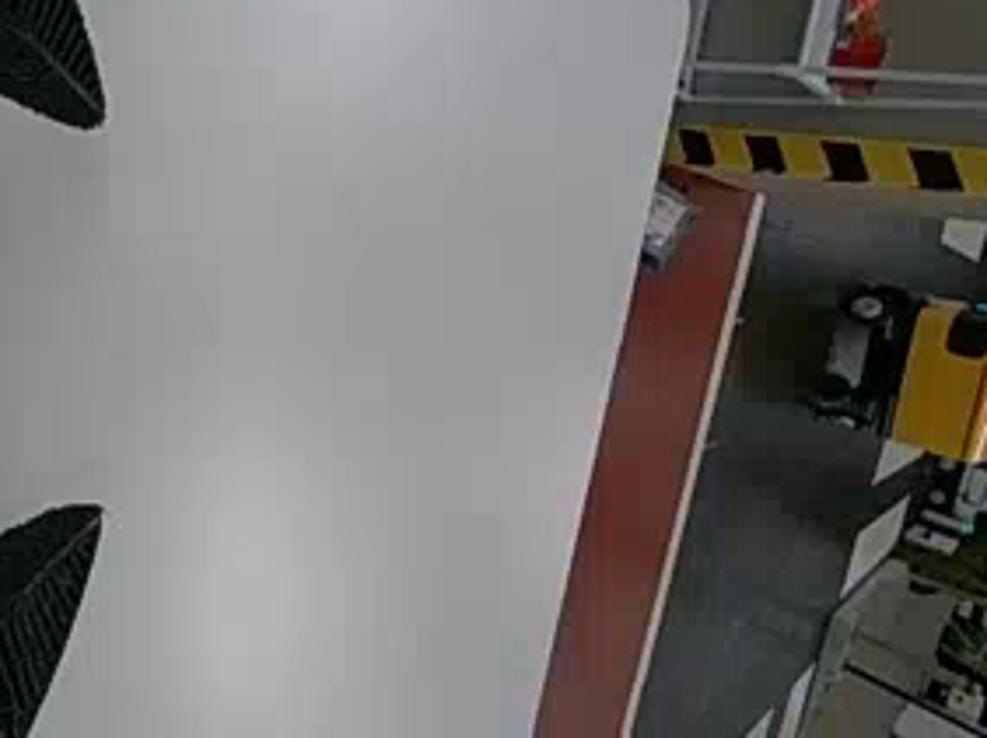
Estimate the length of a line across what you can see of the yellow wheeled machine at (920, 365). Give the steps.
Real span ~ 71.4 cm
Edges: (897, 438), (942, 302)
Apparent span = sqrt((942 - 897)**2 + (438 - 302)**2) = 143 px
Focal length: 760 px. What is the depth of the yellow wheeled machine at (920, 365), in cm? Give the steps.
Distance from the camera = focal length * real span / apparent span = 760 * 71.4 / 143 = 379.5 cm
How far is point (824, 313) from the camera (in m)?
3.73
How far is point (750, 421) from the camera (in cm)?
330.2
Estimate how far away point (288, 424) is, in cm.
34.6
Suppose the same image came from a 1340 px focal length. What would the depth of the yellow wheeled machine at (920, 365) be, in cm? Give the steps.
Distance from the camera = focal length * real span / apparent span = 1340 * 71.4 / 143 = 669.1 cm
